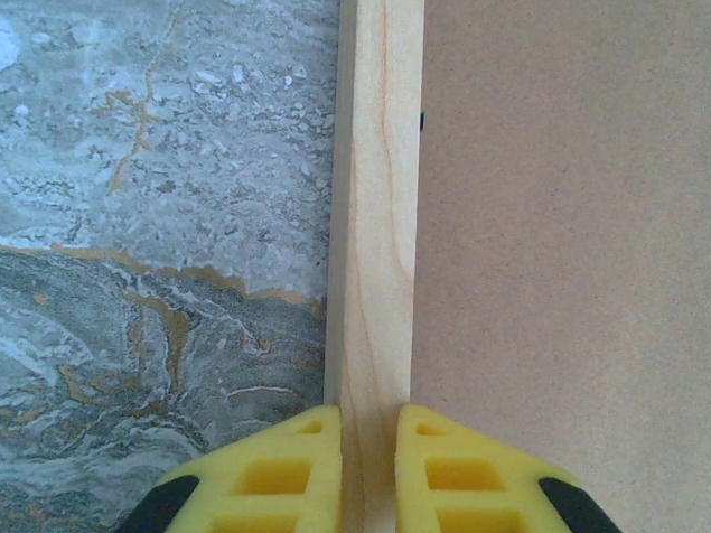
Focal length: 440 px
Tell me how far into the scene the surface at (x=46, y=37) sits, measured from the camera. No need to be exact. Spell it out.
Answer: Eight centimetres.
Along the viewing direction, how far away is the surface at (x=177, y=298)? No need to be exact. Spell it out.
Answer: Nine centimetres.
Let me know the depth of the surface at (x=171, y=196). No need to be exact. Spell it out.
Answer: Nine centimetres.
How far does the camera sit from the surface at (x=1, y=149)? No need to be exact. Spell it out.
Answer: Eight centimetres.
Please determine how far apart the surface at (x=171, y=196) and the surface at (x=165, y=65) are. No need to be exact. Spell it out.
Answer: Three centimetres.
How far off is the surface at (x=218, y=402) from whoever took this picture? No need to be exact. Spell it out.
Answer: Nine centimetres.
Along the viewing direction, how far away is the surface at (x=162, y=302)? No need to be exact. Spell it out.
Answer: Nine centimetres.
Along the viewing direction, how far away is the surface at (x=165, y=65)? No need to be exact. Spell it out.
Answer: Nine centimetres.
